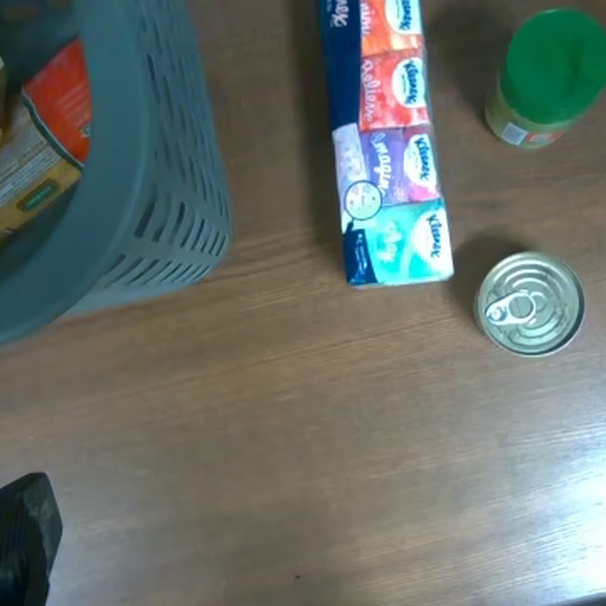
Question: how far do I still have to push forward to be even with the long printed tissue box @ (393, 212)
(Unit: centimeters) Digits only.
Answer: 29.8

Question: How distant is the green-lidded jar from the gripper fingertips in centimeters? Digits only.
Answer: 34.2

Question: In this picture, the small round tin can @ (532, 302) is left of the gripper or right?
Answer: right

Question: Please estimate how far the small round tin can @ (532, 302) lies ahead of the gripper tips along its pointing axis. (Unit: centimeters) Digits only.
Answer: 28.7

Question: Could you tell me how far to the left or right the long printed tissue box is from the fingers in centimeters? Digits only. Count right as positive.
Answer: 3.3

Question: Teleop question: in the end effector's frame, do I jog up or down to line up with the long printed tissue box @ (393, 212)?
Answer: down

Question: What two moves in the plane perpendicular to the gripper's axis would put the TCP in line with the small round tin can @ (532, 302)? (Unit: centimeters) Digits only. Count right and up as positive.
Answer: 13.6, -9.3

